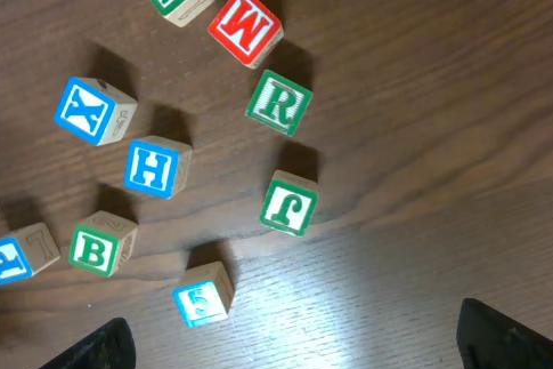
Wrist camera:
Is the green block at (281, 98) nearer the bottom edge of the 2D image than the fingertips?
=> no
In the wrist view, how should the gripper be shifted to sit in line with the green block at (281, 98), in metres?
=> 0.002 m to the left; 0.038 m up
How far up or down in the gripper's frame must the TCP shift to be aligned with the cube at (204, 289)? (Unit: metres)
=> 0.081 m down
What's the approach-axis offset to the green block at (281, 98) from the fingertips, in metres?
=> 0.143 m
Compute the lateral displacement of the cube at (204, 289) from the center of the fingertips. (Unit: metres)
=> 0.053 m to the left
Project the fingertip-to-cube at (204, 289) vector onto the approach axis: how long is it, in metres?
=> 0.126 m
